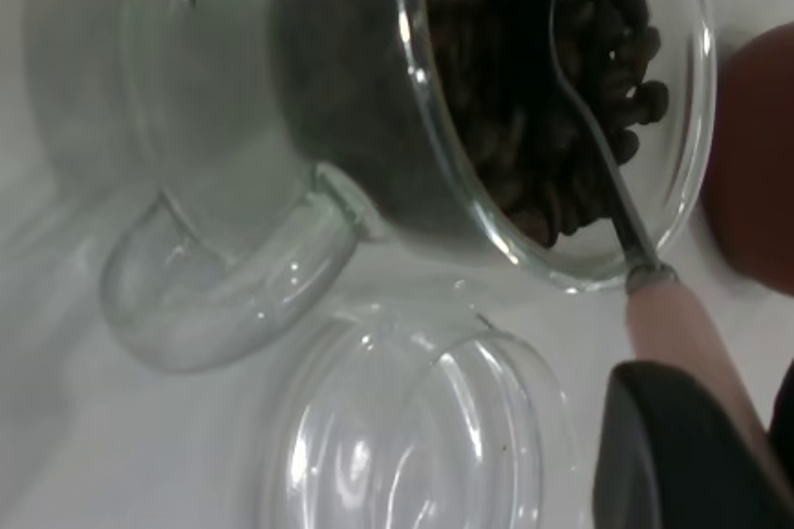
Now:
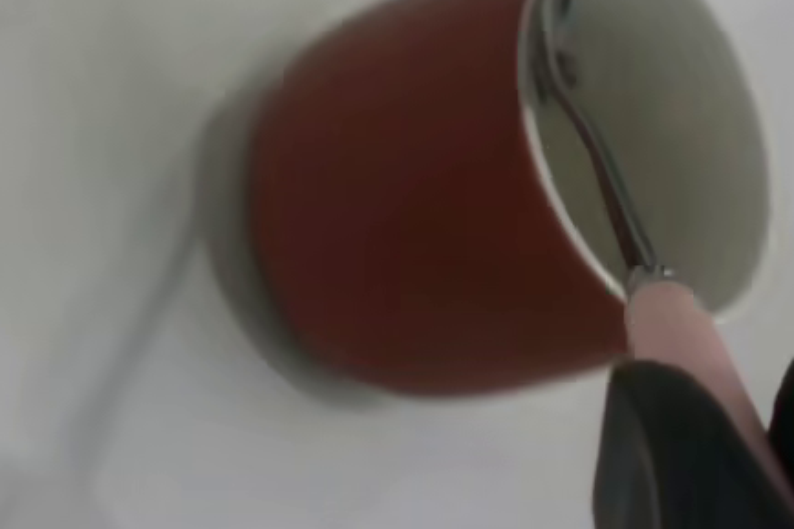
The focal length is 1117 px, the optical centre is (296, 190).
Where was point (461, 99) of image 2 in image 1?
out of view
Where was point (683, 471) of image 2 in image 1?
on the gripper
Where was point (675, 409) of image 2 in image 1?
on the gripper
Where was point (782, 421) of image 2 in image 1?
on the gripper
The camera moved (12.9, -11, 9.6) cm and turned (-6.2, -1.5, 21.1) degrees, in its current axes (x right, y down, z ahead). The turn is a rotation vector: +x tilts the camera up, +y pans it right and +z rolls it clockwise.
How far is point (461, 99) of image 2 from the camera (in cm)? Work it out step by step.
Same point in image 1: out of view, so can't triangulate
Depth by eye ≈ 20.3 cm
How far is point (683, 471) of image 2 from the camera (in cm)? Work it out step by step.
Same point in image 1: it moves with the camera, so can't triangulate
Depth by eye ≈ 9.8 cm
